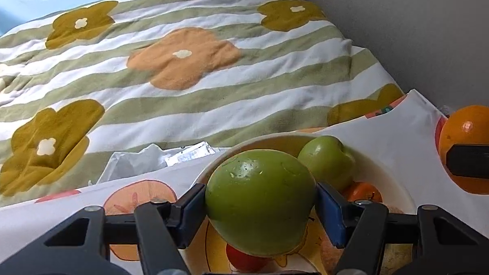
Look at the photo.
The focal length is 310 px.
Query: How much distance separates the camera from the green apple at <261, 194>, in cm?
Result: 12.1 centimeters.
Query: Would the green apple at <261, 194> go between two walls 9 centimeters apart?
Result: Yes.
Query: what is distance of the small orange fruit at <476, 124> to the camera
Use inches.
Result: 6.0 inches.
